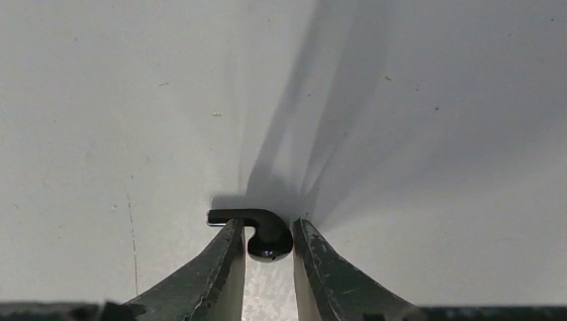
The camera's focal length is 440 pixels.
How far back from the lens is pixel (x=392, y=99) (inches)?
~4.9 inches
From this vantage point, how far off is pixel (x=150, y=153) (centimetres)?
~14.9 centimetres
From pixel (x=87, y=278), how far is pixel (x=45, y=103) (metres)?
~0.079 metres
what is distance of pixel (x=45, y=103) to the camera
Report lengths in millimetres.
~149 millimetres
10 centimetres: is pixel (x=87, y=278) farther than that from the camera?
Yep
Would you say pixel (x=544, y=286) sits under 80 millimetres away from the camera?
Nope
